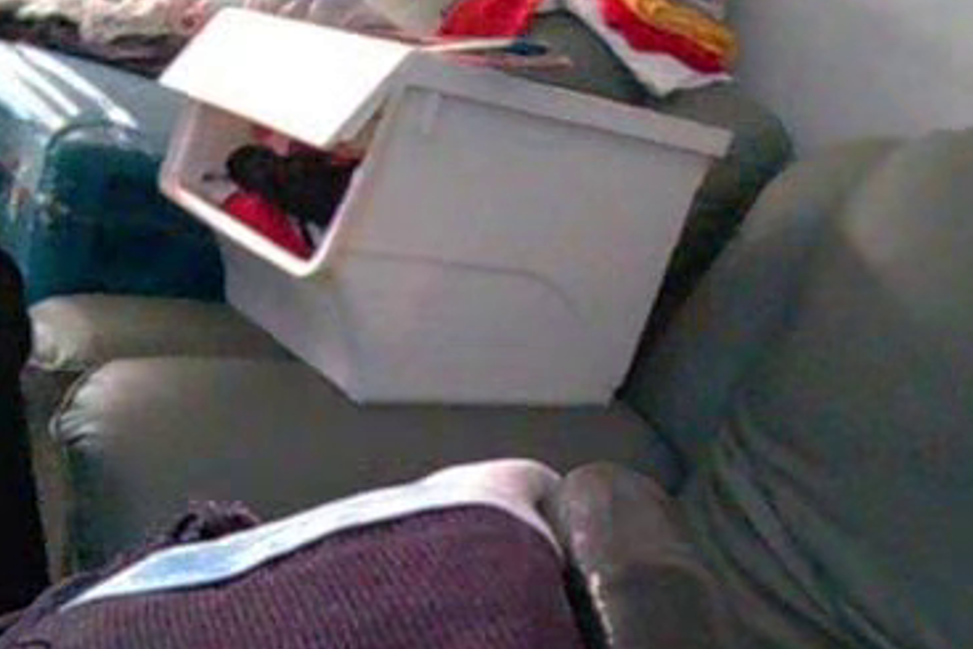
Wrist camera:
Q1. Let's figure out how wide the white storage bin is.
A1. Close to 10.2 inches.

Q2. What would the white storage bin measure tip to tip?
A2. It measures roughly 17.9 inches.

